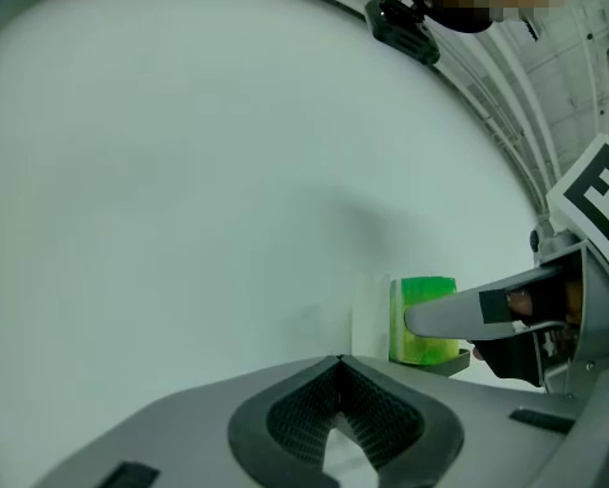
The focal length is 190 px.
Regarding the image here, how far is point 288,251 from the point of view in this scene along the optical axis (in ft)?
0.731

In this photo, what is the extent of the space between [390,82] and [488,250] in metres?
0.611

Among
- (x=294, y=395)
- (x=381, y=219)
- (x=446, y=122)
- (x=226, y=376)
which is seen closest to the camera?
(x=294, y=395)

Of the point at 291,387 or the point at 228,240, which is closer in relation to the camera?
the point at 291,387

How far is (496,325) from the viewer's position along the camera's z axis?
0.062 metres

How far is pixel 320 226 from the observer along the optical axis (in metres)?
0.246

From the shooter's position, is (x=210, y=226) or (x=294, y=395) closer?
(x=294, y=395)

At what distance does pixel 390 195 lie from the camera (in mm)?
309

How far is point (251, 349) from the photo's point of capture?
180 millimetres

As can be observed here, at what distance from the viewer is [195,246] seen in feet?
0.625

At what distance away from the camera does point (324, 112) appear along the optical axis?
1.016ft

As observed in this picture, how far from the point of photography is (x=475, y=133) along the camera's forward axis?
2.419 ft

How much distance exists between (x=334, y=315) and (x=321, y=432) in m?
0.147

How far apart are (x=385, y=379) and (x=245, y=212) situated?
204 millimetres

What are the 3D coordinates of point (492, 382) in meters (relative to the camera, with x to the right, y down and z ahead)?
(0.478, 0.367, 0.282)

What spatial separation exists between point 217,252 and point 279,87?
0.978ft

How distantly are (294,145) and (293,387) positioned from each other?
11.11 inches

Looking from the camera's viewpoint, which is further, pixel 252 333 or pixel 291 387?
pixel 252 333

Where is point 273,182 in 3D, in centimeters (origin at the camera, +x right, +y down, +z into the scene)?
(-4.0, -7.6, 24.0)

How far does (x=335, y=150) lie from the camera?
0.957ft

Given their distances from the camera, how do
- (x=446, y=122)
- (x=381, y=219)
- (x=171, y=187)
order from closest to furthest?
(x=171, y=187)
(x=381, y=219)
(x=446, y=122)

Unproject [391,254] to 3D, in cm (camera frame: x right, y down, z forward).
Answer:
(13.3, 1.5, 27.5)

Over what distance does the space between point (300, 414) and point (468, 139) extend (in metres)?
1.065
